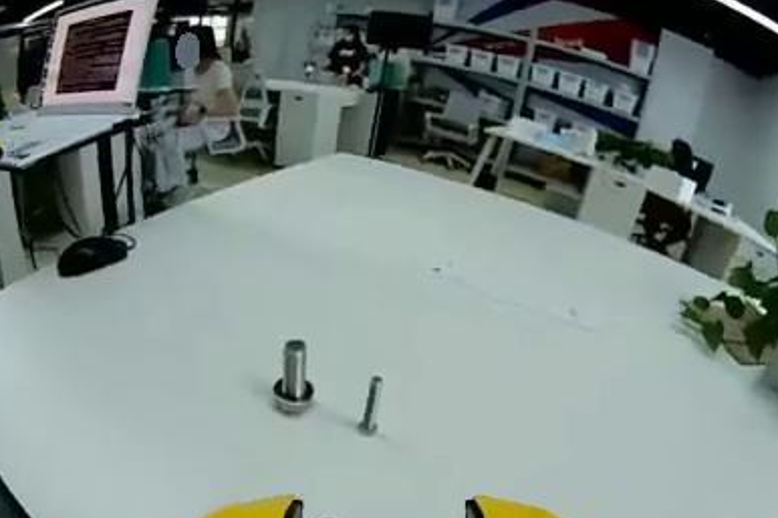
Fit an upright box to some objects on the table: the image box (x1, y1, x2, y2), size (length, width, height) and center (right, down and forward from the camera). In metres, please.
- large silver bolt: [274, 341, 314, 415], [0.031, 0.019, 0.066], [-0.077, 0.103, 0.340] m

